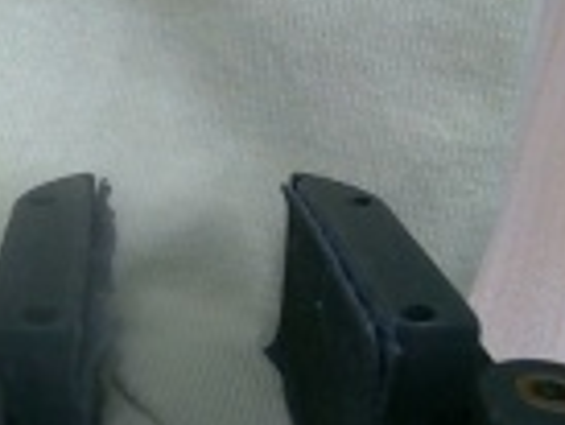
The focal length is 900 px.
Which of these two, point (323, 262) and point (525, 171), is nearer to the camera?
point (323, 262)

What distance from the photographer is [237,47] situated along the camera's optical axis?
12.4 centimetres

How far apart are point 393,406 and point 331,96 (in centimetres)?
5.3

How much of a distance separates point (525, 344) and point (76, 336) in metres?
0.09

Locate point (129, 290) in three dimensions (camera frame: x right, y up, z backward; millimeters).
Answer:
(-17, -9, -97)

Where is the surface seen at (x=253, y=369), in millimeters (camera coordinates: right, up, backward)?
(-3, -17, -97)

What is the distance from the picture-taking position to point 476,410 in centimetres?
7.4

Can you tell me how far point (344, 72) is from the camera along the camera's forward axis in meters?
0.12

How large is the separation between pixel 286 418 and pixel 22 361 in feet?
0.12

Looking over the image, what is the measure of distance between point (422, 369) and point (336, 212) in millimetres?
23

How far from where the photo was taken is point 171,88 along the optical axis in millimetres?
118

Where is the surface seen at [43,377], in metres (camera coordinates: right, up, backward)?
(-0.019, -0.013, -0.068)

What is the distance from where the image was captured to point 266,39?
12.4 centimetres

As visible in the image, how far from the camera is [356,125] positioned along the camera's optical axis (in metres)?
0.12

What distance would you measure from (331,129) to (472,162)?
1.9 cm

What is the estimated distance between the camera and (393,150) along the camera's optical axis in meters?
0.12

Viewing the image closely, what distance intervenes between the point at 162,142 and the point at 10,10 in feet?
0.09

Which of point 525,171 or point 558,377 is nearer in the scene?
point 558,377

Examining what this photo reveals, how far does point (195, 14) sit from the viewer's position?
130 mm

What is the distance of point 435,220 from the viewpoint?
4.73 inches
